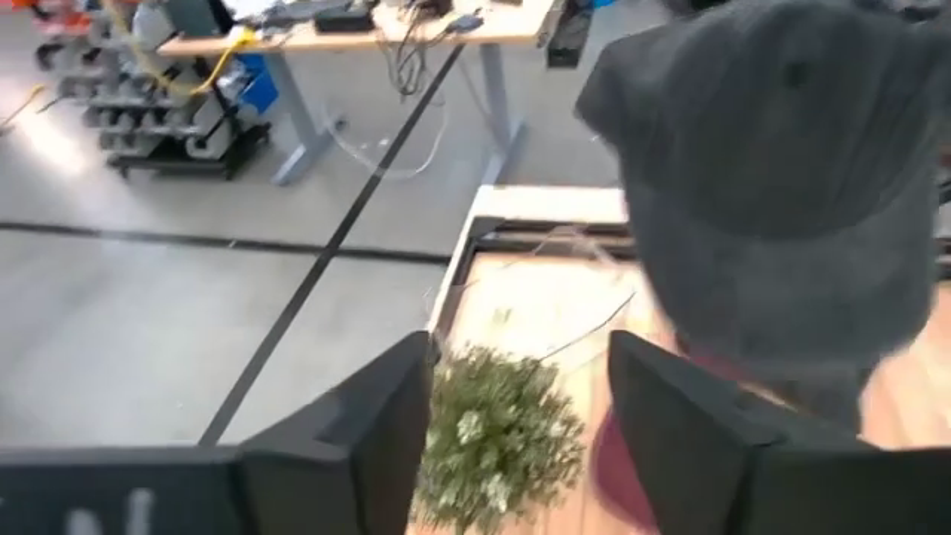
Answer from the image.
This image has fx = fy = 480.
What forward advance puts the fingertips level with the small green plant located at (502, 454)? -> The fingertips would draw level with the small green plant located at (502, 454) after a forward move of 245 millimetres.
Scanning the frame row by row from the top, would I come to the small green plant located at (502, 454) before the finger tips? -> No.
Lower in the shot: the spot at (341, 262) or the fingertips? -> In the shot, the fingertips appear lower than the spot at (341, 262).
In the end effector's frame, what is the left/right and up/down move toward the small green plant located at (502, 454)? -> To line the gripper up with the small green plant located at (502, 454) in its own frame, it should move 10 millimetres right and 238 millimetres down.
